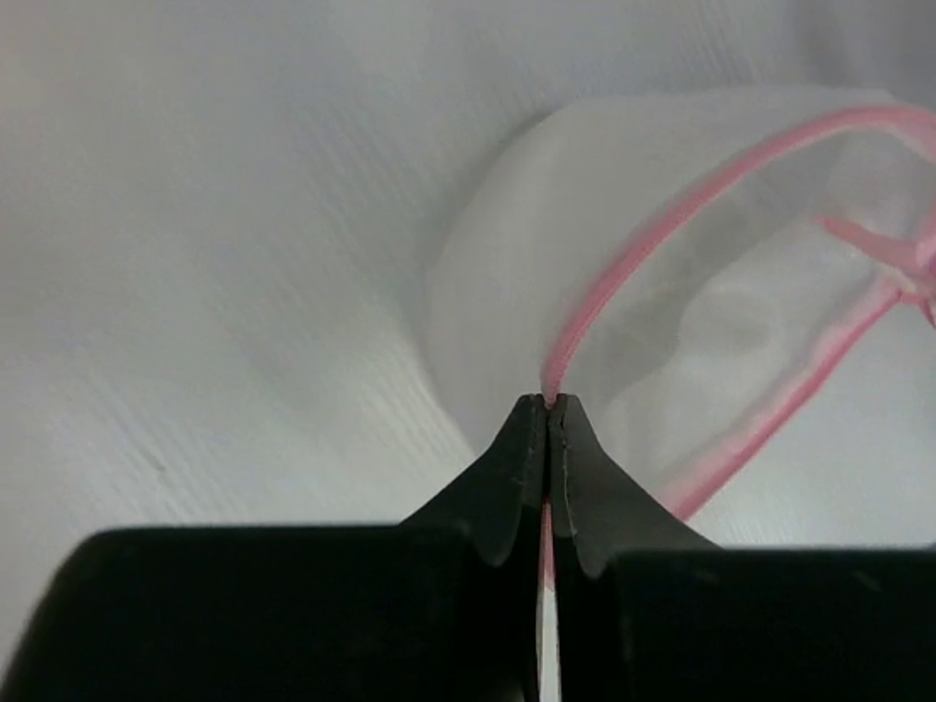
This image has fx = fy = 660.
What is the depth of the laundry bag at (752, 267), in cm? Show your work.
True size ≈ 17.4 cm
Opposite edges: (752, 87), (752, 455)
Size in the image = 455 − 87 = 368 px
Depth = focal length × true size / size in the image = 660 × 17.4 / 368 = 31.2 cm
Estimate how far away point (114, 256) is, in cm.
22.9
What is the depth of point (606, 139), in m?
0.27
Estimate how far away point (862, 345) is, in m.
0.34
